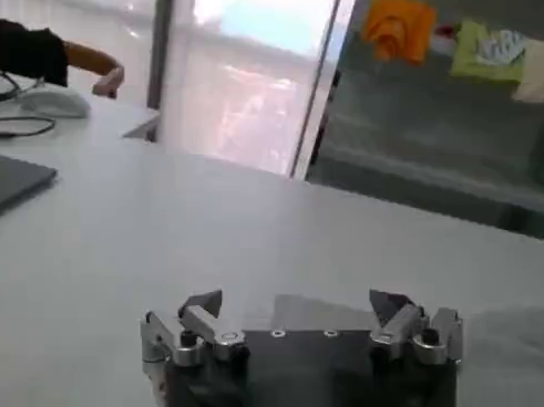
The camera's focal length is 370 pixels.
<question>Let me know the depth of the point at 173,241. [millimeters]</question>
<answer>352 mm</answer>
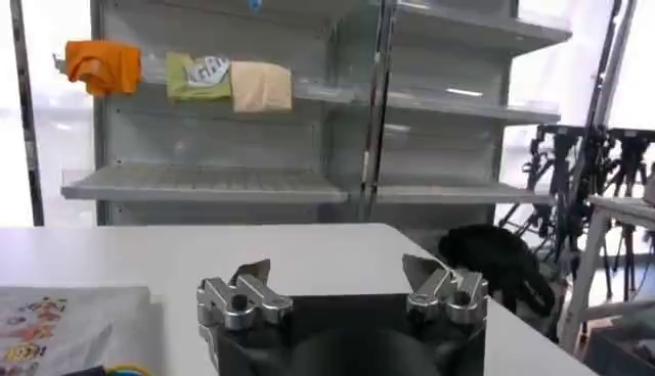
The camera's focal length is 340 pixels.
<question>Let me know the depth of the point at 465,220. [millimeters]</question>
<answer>1850 mm</answer>
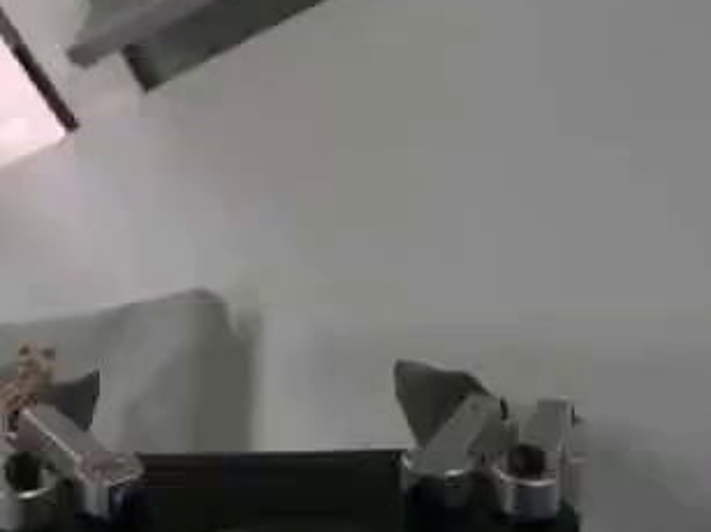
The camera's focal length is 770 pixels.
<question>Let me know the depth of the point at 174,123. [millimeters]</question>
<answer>517 mm</answer>
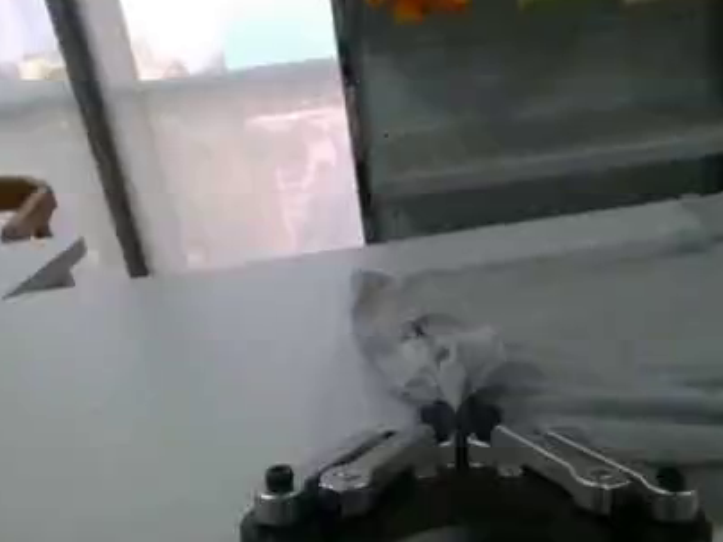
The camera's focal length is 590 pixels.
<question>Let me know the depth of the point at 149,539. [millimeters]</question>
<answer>268 mm</answer>
